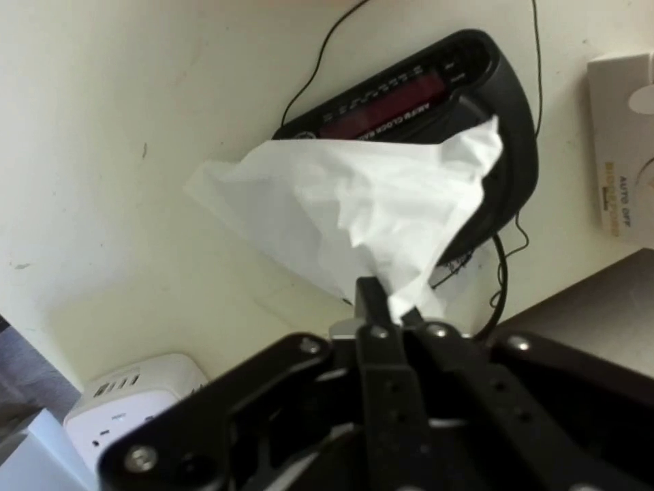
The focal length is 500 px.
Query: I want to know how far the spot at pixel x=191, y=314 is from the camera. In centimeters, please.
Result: 35.1 cm
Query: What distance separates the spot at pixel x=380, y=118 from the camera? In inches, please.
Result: 10.2 in
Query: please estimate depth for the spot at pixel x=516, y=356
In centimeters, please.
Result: 11.8 cm
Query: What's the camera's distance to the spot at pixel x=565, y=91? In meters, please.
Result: 0.291 m
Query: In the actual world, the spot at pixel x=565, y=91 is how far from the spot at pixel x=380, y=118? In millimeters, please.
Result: 113 mm
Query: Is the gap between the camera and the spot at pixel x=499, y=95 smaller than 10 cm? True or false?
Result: false
